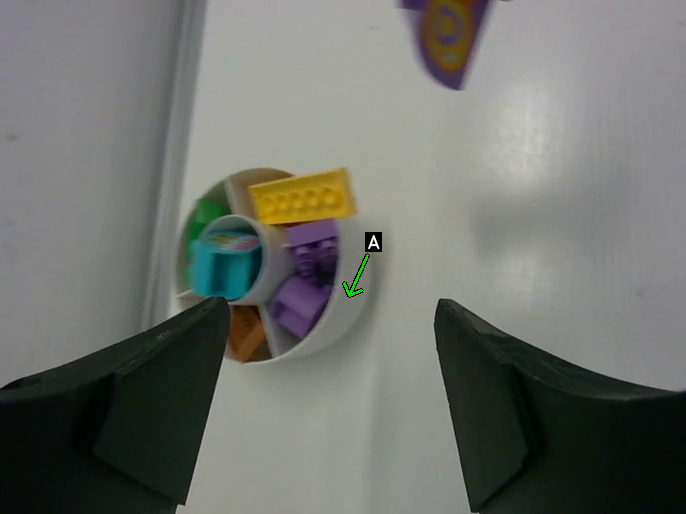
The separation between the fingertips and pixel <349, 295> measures 155 millimetres.
